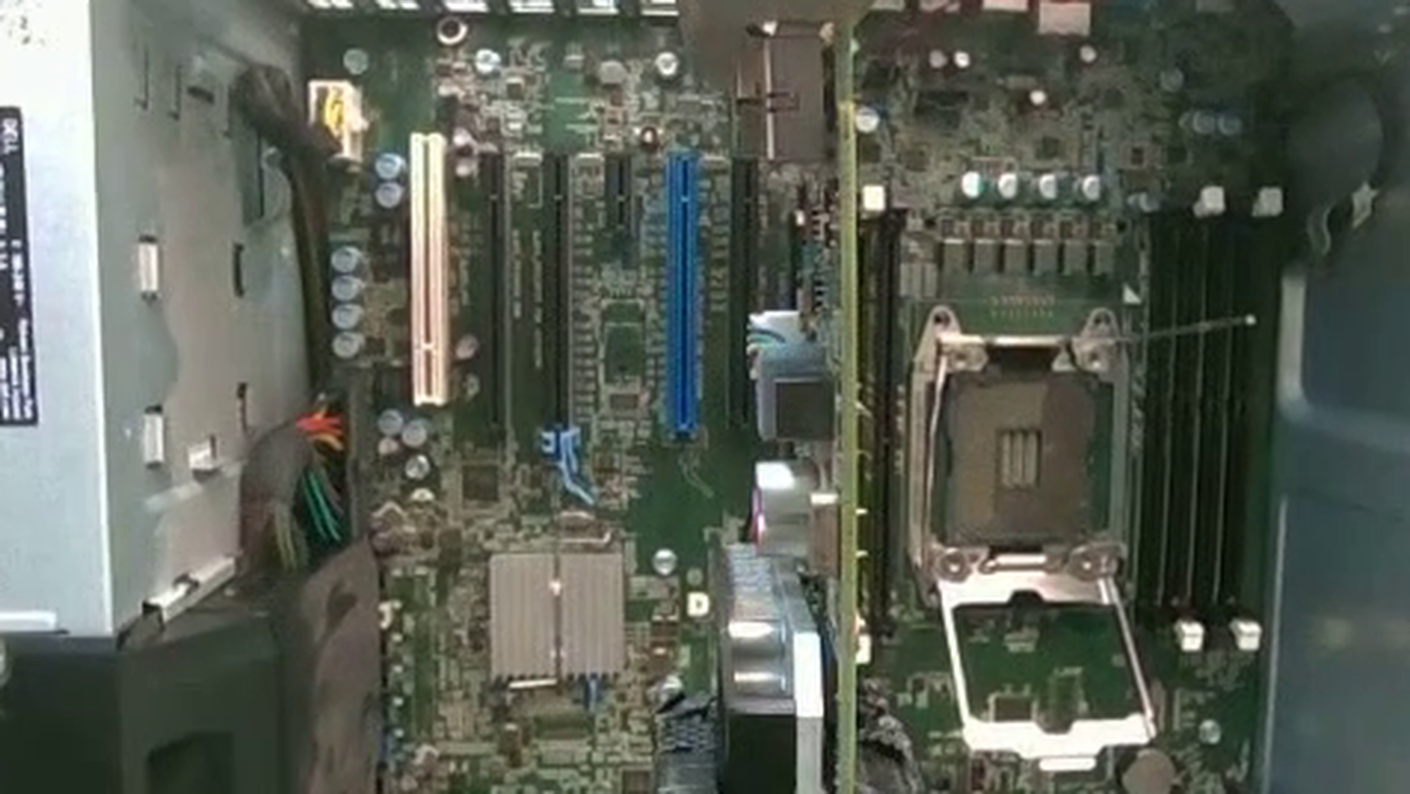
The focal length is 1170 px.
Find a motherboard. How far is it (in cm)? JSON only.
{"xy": [587, 339], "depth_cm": 38.8}
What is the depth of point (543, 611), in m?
0.390
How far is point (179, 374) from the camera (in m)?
0.280
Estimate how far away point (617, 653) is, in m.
0.394
